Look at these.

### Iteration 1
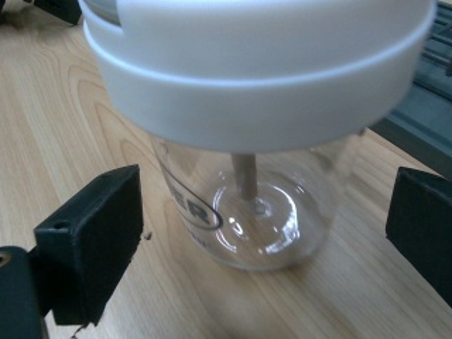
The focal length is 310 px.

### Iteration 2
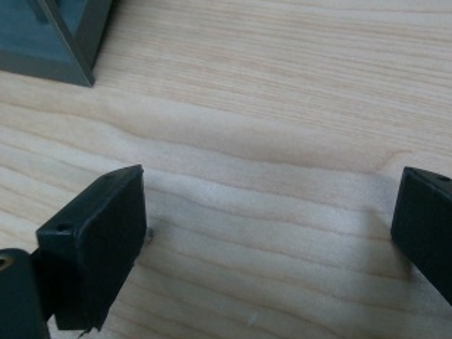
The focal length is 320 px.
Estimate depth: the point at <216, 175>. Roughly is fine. By my estimate, the point at <216, 175> is 11 centimetres from the camera.
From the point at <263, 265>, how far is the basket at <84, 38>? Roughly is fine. A string stretched from the point at <263, 265> to the basket at <84, 38> would measure 11 centimetres.
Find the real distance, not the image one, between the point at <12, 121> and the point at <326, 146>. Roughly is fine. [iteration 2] The distance from the point at <12, 121> to the point at <326, 146> is 12 centimetres.
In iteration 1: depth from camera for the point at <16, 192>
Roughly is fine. The estimated depth of the point at <16, 192> from the camera is 17 centimetres.
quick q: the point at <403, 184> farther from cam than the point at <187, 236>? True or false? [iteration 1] false
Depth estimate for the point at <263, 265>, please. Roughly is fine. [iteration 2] The range from the camera to the point at <263, 265> is 10 centimetres.
